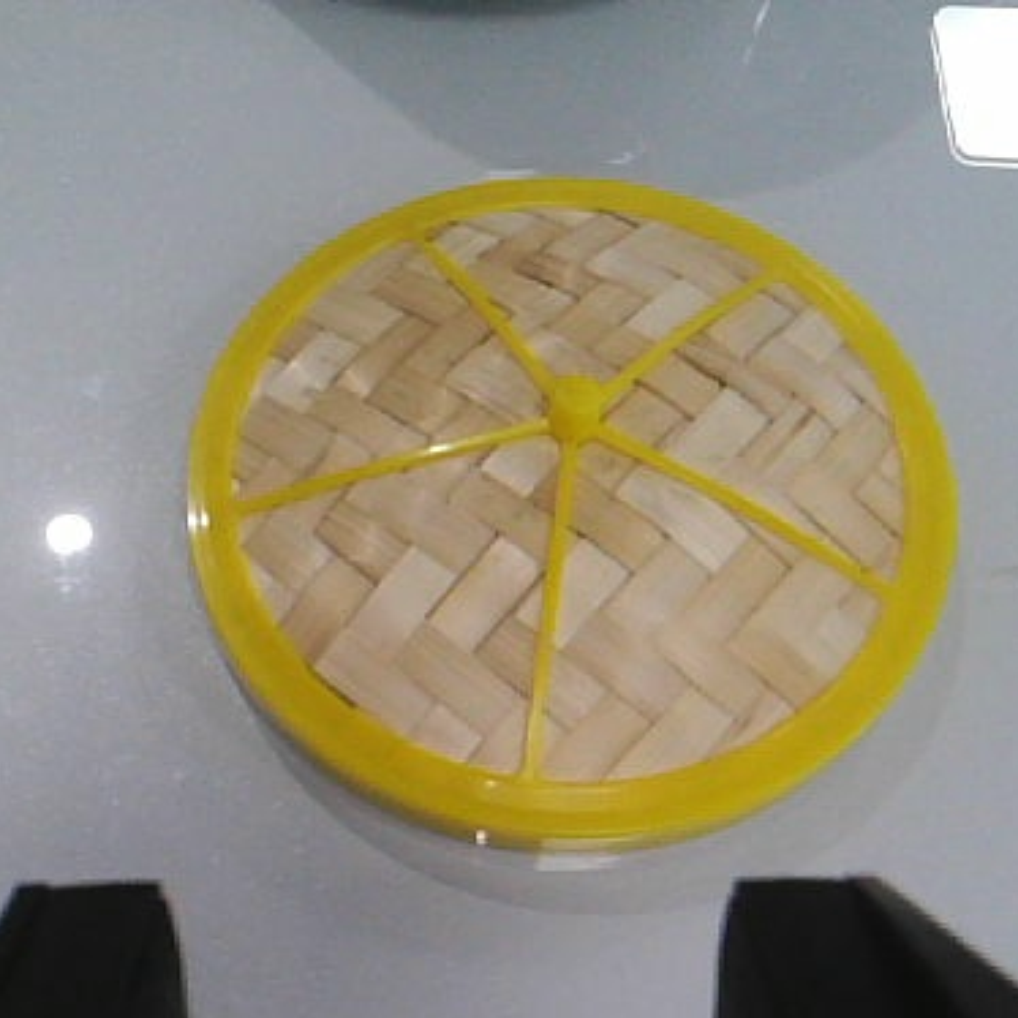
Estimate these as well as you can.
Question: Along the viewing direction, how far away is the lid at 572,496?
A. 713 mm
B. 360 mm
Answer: B.

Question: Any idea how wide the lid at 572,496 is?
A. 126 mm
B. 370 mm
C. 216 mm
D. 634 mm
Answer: C.

